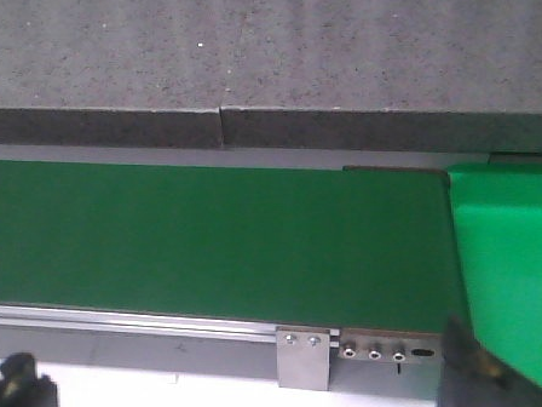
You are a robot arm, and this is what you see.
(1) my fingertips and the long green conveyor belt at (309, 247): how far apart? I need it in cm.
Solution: 29.6 centimeters.
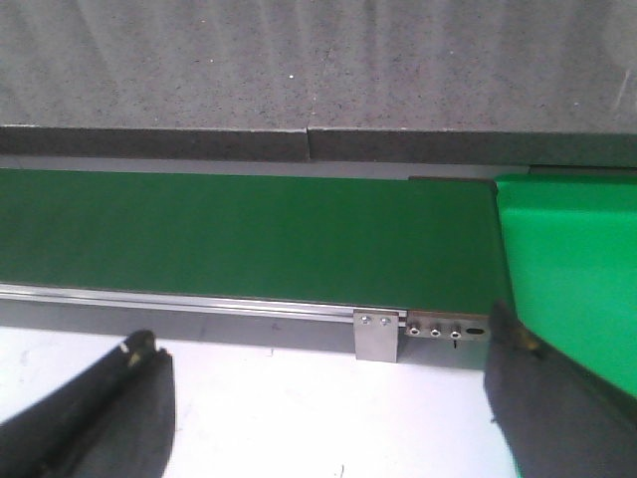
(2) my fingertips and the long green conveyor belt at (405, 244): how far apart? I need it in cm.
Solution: 29.7 centimeters.
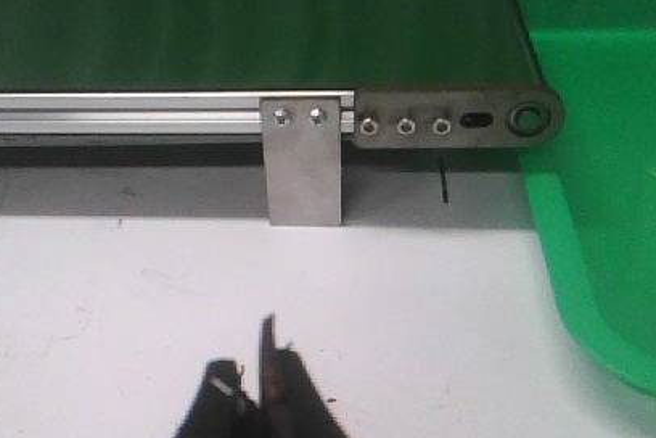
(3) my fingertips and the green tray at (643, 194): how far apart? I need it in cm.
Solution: 30.5 centimeters.
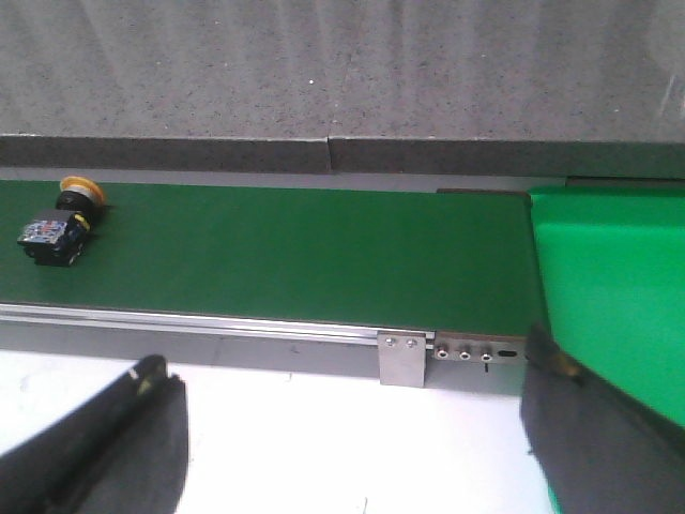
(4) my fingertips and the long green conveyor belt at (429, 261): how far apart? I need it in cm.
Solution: 29.6 centimeters.
